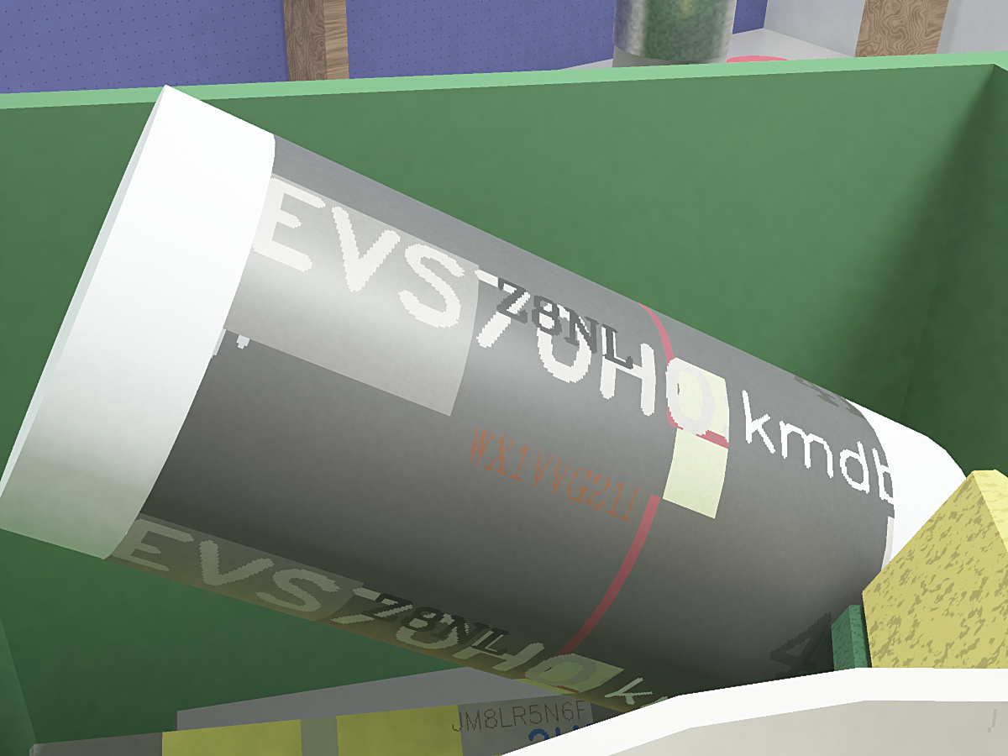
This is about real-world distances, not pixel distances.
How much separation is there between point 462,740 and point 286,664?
0.12 m

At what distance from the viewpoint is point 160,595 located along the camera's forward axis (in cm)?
28.9

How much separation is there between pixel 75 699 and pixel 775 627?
213 mm

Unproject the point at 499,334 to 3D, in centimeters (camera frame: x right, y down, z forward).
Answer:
(-0.1, -0.6, 14.6)

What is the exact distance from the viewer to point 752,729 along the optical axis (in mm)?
98

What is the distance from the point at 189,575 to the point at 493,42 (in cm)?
352.7

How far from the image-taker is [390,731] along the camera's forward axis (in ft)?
0.69

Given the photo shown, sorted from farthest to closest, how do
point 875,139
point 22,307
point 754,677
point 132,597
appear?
1. point 132,597
2. point 875,139
3. point 22,307
4. point 754,677

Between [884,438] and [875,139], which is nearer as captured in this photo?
[884,438]

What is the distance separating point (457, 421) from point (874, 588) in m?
0.07

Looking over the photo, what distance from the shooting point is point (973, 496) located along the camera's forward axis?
14.7cm

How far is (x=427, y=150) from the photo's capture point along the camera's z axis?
0.790 feet

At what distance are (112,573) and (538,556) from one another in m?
0.17

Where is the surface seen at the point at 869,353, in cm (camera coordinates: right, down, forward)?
(9.7, -0.7, 30.0)

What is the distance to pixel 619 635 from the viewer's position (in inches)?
6.20

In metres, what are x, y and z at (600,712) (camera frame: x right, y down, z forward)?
(0.019, 0.065, 0.219)

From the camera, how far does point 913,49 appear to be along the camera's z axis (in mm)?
3092

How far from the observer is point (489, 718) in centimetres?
21.4

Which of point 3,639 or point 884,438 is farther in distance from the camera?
point 3,639

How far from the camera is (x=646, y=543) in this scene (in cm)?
15.3

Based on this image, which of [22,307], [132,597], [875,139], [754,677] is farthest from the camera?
[132,597]

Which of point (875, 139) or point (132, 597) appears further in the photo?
point (132, 597)

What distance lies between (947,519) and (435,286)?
0.07 meters
